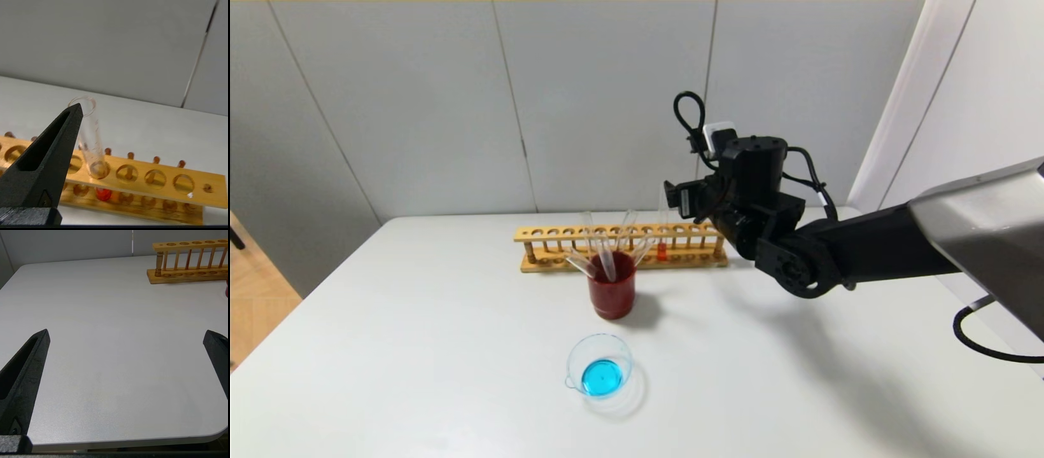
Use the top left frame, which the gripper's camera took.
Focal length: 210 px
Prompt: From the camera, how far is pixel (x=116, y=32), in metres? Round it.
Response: Around 0.32 m.

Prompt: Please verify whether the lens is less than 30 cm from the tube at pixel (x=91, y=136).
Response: Yes.

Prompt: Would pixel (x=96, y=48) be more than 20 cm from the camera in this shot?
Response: Yes.

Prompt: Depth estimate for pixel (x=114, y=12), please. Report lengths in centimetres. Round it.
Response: Around 30 cm.

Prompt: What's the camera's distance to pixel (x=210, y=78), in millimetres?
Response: Around 331 mm.

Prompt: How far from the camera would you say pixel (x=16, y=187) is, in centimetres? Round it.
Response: Around 8 cm.

